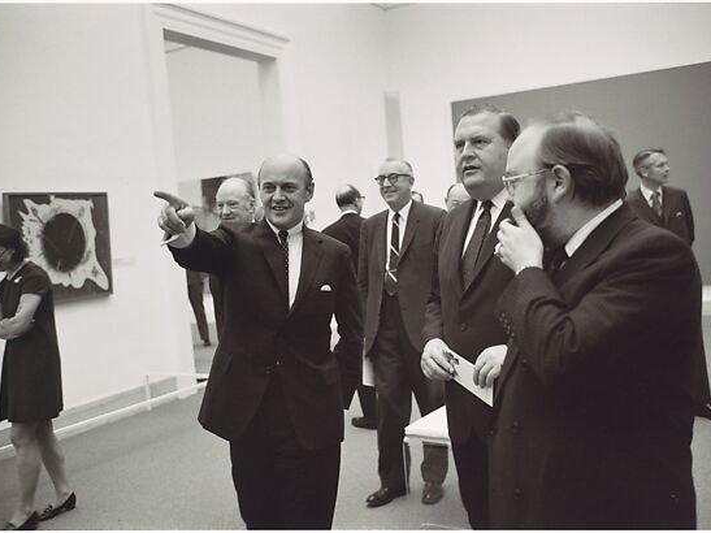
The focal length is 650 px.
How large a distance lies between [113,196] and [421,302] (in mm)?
3030

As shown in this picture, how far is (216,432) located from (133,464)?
7.90ft

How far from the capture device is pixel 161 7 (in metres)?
5.73

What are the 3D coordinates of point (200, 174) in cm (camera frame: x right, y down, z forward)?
(-236, -140, 993)

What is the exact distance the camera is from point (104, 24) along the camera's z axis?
17.2 feet

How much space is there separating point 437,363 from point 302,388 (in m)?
0.50

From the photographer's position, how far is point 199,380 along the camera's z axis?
5.88 m

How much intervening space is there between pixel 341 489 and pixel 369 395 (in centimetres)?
120

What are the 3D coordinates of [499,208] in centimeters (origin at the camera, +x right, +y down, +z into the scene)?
(42, -17, 188)

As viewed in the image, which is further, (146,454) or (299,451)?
(146,454)

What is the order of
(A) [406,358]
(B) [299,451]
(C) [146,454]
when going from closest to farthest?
(B) [299,451], (A) [406,358], (C) [146,454]

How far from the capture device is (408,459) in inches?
115

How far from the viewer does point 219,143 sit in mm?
9724

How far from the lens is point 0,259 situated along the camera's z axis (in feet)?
10.3

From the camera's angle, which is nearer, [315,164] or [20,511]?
[20,511]

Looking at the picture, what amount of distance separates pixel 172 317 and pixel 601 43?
629cm

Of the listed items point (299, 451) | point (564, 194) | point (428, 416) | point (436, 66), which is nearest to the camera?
point (564, 194)

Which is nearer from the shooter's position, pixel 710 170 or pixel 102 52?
pixel 102 52

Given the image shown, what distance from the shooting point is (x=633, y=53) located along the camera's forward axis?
26.6 feet

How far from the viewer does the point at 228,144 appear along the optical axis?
9.65 metres

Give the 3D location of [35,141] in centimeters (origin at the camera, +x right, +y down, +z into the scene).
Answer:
(-231, -91, 469)

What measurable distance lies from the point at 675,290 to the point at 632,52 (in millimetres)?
8032

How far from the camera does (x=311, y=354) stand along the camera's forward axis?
6.98 ft
